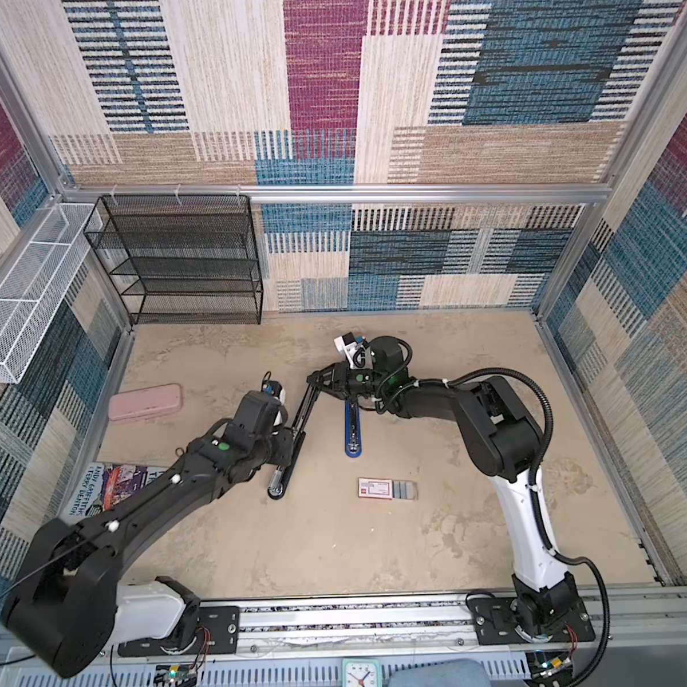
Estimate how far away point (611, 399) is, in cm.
100.4
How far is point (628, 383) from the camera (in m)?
0.95
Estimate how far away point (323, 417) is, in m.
1.02
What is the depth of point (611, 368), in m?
1.01
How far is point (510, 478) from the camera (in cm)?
61.1
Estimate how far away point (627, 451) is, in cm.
96.1
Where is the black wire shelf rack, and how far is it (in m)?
(176, 260), 1.135 m
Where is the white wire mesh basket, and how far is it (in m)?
(8, 333), 0.732 m
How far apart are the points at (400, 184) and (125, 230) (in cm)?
66.1
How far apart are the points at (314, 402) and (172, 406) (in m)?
0.34
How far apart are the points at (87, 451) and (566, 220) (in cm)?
128.2
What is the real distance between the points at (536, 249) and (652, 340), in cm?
37.7
